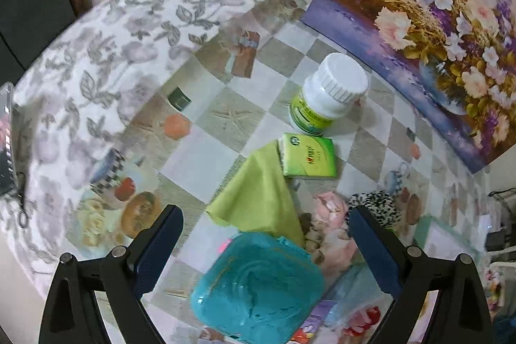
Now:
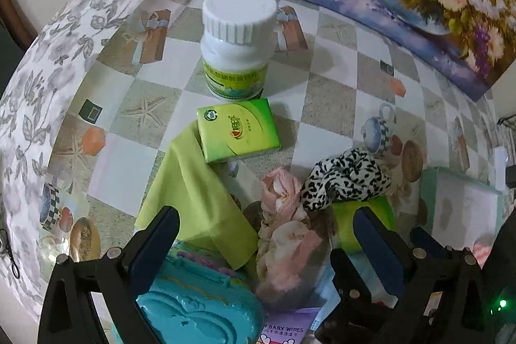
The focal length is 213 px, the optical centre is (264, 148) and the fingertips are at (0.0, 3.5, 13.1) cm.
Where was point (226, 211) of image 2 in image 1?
[290, 215]
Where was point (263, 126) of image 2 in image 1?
[327, 159]
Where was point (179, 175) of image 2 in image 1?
[258, 179]
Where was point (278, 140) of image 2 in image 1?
[335, 171]
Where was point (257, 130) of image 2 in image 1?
[323, 161]
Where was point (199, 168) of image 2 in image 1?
[278, 178]
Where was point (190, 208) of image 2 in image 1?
[262, 206]
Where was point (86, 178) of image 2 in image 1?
[162, 158]
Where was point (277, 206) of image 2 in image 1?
[331, 217]
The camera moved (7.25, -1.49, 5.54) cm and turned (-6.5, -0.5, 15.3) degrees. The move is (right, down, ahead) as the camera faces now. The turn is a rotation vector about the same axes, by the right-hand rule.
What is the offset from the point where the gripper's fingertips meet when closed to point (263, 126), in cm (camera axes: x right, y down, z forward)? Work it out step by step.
Match in image 1: (327, 159)
Lens distortion: small
Corrected for the turn = (327, 159) rotated by (6.5, 0.5, -15.3) degrees = (327, 118)
Shift in x = 327 − 263 = 64 px
Pixels from centre = 327 − 264 = 63 px
Depth = (focal length × move right − pixels from centre × move ahead) / shift = (213 × 7.25 − 63 × 5.54) / 64 = (1544.25 − 349.02) / 64 = 1195.23 / 64 = 18.7 cm
Right of the camera = (x − centre x) × depth / focal length = (263 − 264) × 18.7 / 213 = -0.1 cm
Down from the camera = (y − centre y) × depth / focal length = (126 − 148) × 18.7 / 213 = -1.9 cm
Offset = (right, down, depth) − fingertips = (-0.1, -1.9, 18.7) − (0.0, 3.5, 13.1) = (-0.1, -5.4, 5.6) cm
Between the fingers? no
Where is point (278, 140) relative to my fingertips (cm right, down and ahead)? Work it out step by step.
Match in image 1: (335, 171)
Lens distortion: too large to triangulate
Estimated depth ≈ 17.8 cm
Right of the camera = (x − centre x) × depth / focal length = (278 − 264) × 17.8 / 213 = 1.2 cm
Down from the camera = (y − centre y) × depth / focal length = (140 − 148) × 17.8 / 213 = -0.7 cm
Offset = (right, down, depth) − fingertips = (1.2, -0.7, 17.8) − (0.0, 3.5, 13.1) = (1.2, -4.2, 4.7) cm
Between the fingers? no
